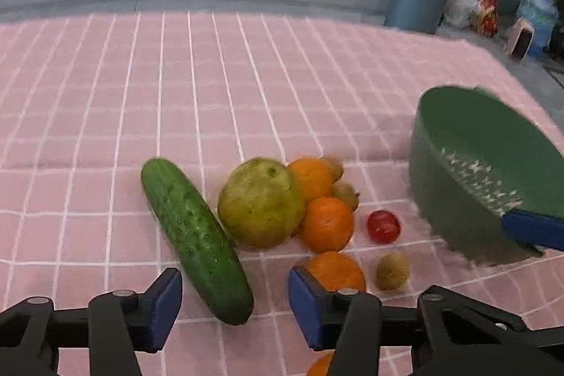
**Would the big yellow-green pomelo at x=262, y=203 lead if the green colander at x=490, y=169 and the big yellow-green pomelo at x=262, y=203 got reeled in toward the camera together?**
yes

**Does the left side of the frame lie nearer to the cucumber at x=195, y=240 than the right side does?**
yes

**If this photo were rotated 90 degrees counterclockwise, would the small red fruit at x=384, y=227 be above or below the big yellow-green pomelo at x=262, y=203?**
above

**Sweeping your eyes across this photo in one direction, from which side, left or right, should you start so that the small red fruit at x=384, y=227 is seen before the cucumber at x=195, y=240?**
right

**If a sonar at the camera pinged, whose echo would come back first, the green colander at x=490, y=169 or the cucumber at x=195, y=240?**
the cucumber

